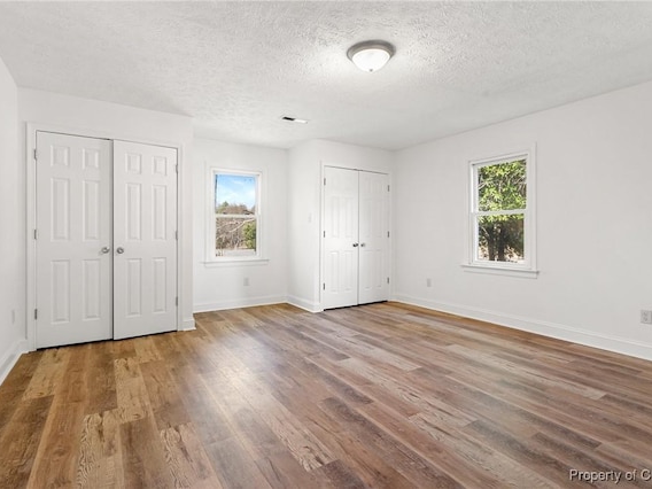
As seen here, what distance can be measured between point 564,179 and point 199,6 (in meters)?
3.92

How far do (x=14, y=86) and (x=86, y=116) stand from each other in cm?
59

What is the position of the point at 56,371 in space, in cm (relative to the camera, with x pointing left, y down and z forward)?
(226, 106, 305)

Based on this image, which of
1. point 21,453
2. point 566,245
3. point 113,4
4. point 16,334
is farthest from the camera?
point 566,245

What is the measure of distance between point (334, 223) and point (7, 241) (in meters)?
3.83

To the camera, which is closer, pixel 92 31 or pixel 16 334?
pixel 92 31

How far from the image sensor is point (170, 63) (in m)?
3.00

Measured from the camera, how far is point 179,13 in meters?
2.33

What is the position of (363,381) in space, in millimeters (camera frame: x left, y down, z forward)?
(-292, 1072, 2838)

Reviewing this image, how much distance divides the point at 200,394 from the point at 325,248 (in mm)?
3232

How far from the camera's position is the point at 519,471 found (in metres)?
1.76

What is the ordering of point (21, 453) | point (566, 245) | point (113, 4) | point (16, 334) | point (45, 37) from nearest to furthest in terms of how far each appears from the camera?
point (21, 453) → point (113, 4) → point (45, 37) → point (16, 334) → point (566, 245)

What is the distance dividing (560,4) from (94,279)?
463 centimetres

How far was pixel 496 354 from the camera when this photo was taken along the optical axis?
137 inches

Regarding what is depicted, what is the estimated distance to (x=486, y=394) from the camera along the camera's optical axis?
2608 millimetres

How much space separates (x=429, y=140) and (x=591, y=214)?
2.49m

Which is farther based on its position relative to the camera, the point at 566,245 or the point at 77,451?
the point at 566,245

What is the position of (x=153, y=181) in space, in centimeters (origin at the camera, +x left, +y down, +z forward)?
(199, -72, 417)

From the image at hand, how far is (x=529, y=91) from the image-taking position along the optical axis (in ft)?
11.8

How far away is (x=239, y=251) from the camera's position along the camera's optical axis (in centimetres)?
574

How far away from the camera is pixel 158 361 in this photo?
10.9 feet

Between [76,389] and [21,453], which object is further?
[76,389]

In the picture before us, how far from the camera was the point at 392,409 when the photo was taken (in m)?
2.39
